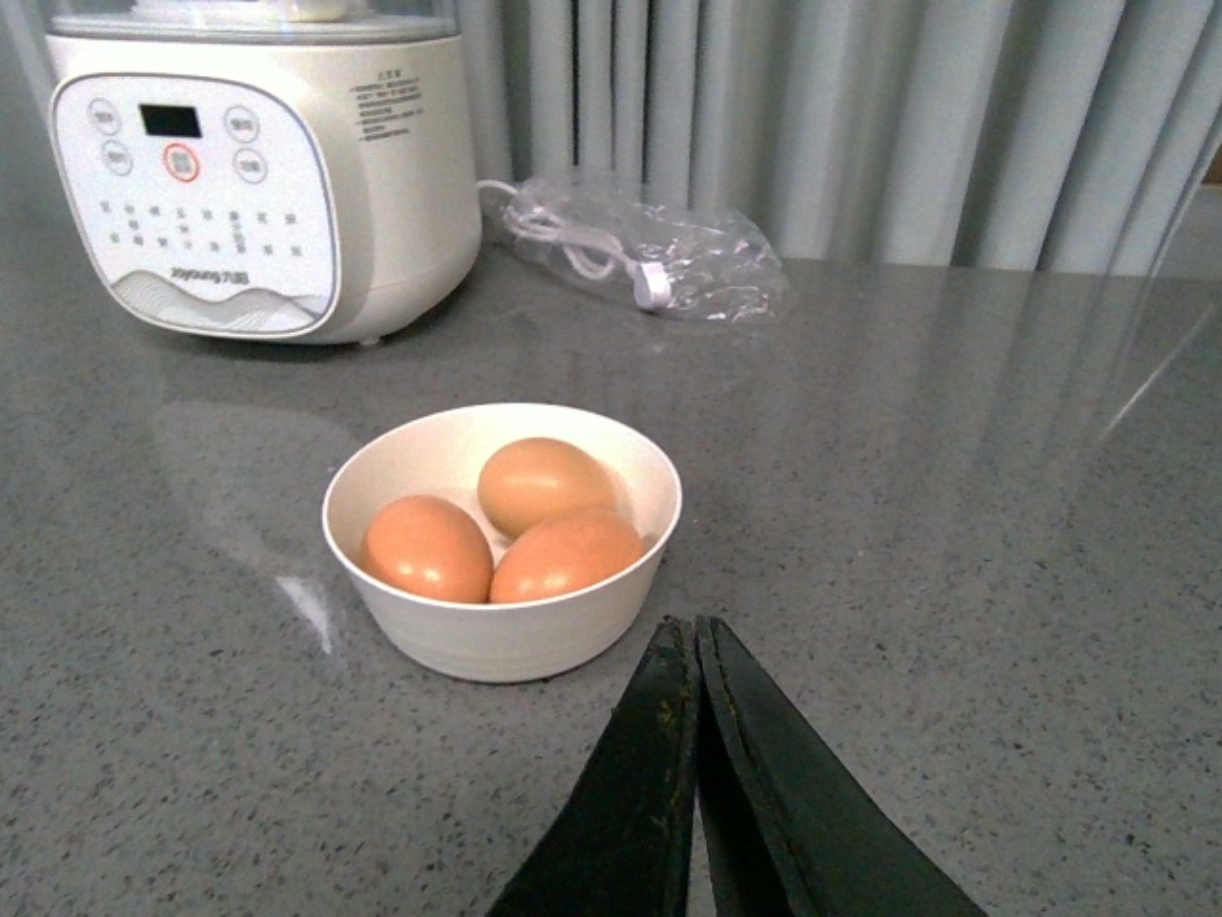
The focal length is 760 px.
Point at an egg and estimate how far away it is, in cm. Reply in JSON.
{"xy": [426, 549], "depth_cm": 23.6}
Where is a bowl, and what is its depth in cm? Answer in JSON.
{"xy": [524, 640], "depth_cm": 22.1}
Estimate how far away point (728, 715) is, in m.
0.078
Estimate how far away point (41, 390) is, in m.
0.411
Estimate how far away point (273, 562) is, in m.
0.293
